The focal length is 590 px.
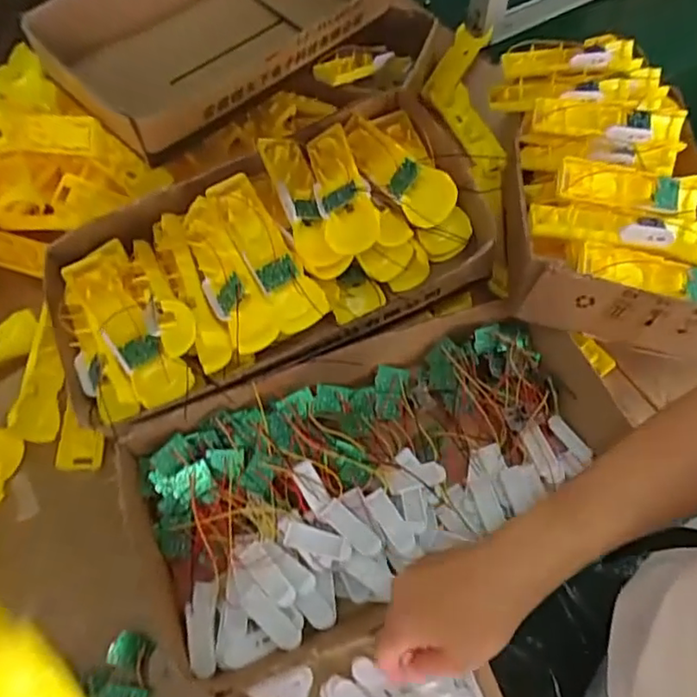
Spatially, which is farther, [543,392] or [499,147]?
[499,147]

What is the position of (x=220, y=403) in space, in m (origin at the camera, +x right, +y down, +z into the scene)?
(-0.114, 0.049, 0.523)

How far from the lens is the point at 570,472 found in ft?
1.847

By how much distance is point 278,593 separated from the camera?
484mm

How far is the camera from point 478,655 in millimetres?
384

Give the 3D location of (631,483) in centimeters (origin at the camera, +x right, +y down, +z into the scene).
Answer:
(16.9, 8.0, 35.1)

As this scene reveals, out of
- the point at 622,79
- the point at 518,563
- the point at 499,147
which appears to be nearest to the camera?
the point at 518,563

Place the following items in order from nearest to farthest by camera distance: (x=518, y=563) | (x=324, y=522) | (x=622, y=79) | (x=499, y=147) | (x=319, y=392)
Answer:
(x=518, y=563) → (x=324, y=522) → (x=319, y=392) → (x=622, y=79) → (x=499, y=147)

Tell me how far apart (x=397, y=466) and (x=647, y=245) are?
30.4 cm

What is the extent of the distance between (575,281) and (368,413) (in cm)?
22.8

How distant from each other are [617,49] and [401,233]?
1.243 ft

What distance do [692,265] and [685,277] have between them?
0.062ft

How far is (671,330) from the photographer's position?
547 millimetres

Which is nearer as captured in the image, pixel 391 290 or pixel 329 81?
pixel 391 290

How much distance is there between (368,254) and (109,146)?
33.3cm

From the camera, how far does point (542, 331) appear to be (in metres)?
0.598

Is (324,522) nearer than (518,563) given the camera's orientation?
No

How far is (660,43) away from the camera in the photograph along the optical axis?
93.7cm

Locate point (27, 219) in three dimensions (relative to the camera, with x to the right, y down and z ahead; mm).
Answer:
(-363, -146, 666)

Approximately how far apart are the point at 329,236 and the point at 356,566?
28.6 cm

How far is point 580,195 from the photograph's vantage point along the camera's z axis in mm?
586

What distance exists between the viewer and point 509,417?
576mm

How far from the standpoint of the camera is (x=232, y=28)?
73.9 cm
